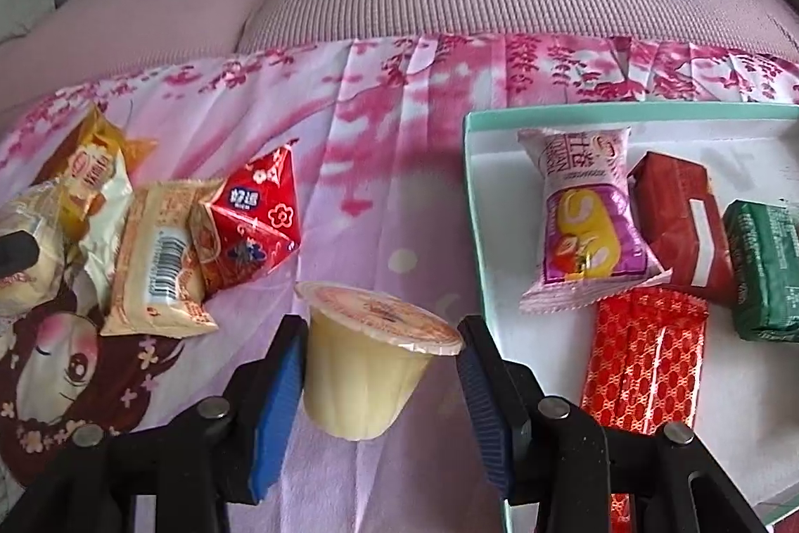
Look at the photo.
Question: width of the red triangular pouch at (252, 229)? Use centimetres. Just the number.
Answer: 5.3

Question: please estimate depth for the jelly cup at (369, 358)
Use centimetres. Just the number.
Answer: 9.7

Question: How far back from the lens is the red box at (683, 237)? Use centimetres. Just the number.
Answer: 16.5

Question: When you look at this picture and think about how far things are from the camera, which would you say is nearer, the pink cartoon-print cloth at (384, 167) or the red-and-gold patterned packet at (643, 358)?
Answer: red-and-gold patterned packet

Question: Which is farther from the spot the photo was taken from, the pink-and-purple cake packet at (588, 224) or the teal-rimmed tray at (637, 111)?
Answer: teal-rimmed tray

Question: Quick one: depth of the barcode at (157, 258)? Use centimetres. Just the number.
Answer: 19.7

